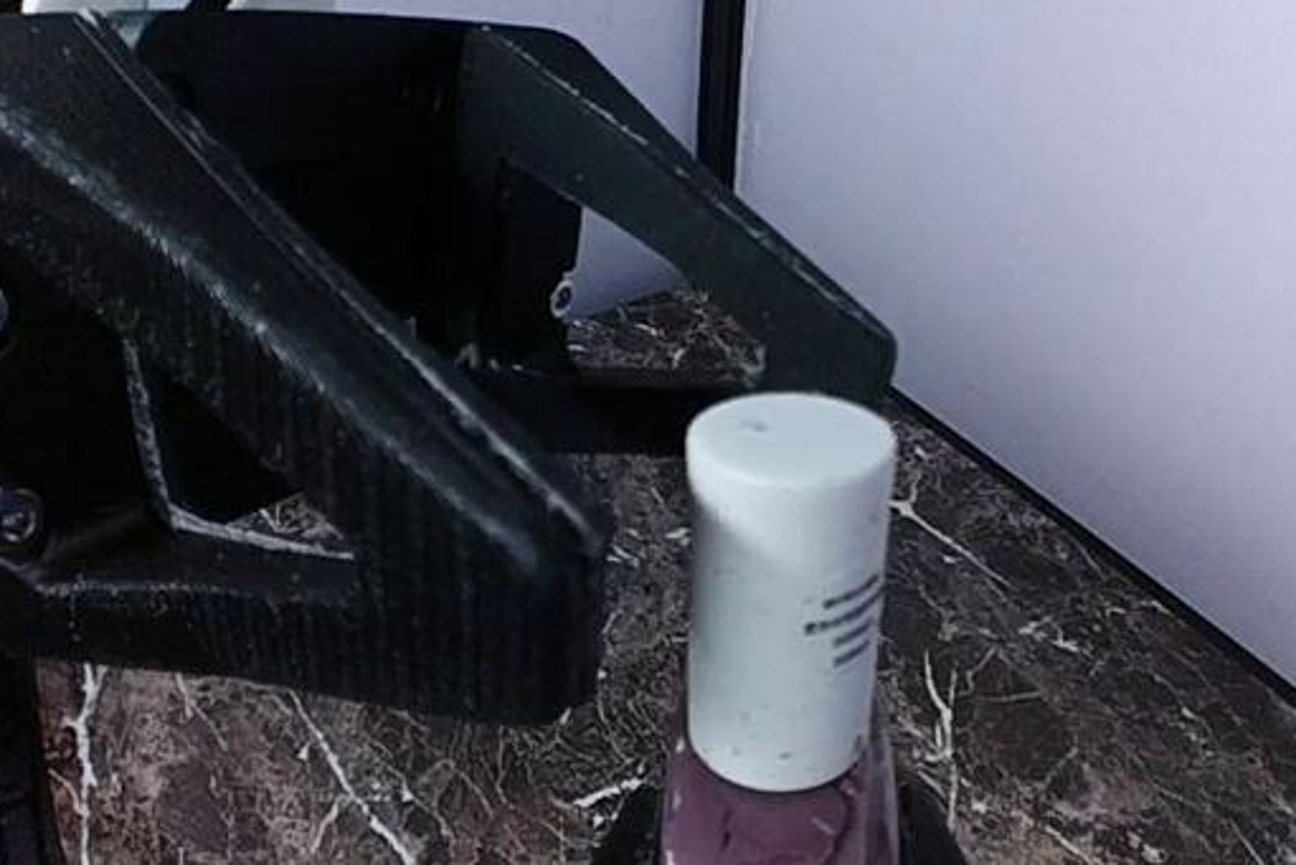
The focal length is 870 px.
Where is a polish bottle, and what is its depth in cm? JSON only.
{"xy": [782, 792], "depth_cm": 6.8}
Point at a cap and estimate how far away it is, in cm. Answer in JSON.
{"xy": [787, 468], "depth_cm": 5.9}
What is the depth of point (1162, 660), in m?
0.534
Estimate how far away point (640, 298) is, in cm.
84.7
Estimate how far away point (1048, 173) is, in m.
0.589
